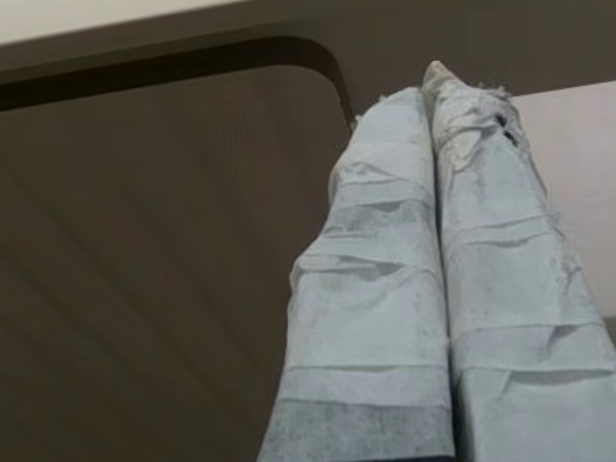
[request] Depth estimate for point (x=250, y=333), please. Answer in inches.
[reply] 22.1 in
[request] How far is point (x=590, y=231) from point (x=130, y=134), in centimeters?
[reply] 44.0 cm
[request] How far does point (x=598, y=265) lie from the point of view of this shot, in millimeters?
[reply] 680 mm
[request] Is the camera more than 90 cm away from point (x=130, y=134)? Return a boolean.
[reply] false
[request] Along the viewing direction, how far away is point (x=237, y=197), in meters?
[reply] 0.423 m
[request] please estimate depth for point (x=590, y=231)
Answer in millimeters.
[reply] 698 mm
